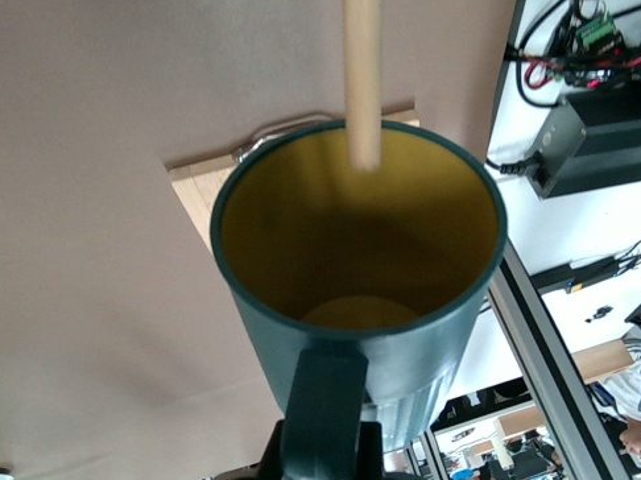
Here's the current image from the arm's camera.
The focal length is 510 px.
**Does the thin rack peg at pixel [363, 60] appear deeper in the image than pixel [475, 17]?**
no

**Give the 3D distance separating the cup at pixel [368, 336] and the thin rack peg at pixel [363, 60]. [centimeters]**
7.5 centimeters

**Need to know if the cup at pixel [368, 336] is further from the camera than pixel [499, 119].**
no

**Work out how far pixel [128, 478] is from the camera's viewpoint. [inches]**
53.0 inches

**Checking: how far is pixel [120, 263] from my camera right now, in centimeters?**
58.2 centimeters

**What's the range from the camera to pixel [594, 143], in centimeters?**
53.3 centimeters

